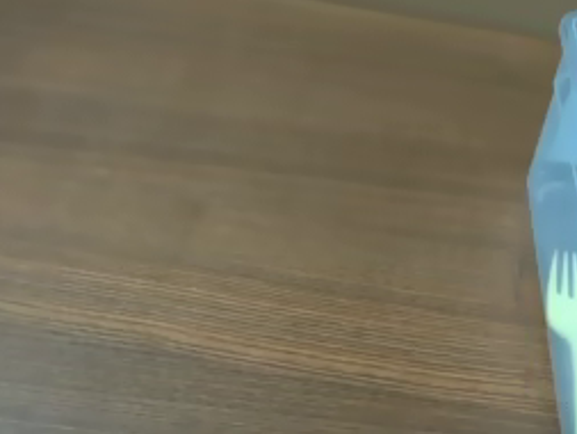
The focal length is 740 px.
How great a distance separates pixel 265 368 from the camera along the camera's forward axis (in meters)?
0.306

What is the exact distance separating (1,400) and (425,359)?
0.170m

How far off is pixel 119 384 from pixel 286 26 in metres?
0.343

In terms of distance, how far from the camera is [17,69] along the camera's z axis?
47.3 cm

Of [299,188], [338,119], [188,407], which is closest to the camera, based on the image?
[188,407]

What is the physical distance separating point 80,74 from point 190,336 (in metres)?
0.230

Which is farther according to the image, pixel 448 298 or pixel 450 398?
pixel 448 298

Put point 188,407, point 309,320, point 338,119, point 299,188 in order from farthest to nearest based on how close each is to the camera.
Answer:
point 338,119, point 299,188, point 309,320, point 188,407

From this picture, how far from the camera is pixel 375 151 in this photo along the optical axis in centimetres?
44.0

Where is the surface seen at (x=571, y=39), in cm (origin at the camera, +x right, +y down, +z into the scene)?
(14.2, -8.9, 36.5)

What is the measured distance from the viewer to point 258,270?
0.352 metres

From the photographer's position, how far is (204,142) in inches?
16.93

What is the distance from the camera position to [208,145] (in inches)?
16.87

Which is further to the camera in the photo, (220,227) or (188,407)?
(220,227)

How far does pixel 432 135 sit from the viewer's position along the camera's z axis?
0.461 metres

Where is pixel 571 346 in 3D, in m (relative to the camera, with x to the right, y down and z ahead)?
(0.121, 0.055, 0.307)

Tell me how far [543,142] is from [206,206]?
0.186 metres

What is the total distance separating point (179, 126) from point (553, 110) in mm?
211

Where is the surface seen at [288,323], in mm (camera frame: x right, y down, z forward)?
(0, 47, 327)

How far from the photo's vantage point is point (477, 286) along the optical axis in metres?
0.356

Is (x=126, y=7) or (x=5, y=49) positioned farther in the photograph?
(x=126, y=7)

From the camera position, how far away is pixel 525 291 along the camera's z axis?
35.6cm

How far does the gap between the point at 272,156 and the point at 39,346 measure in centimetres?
17.5
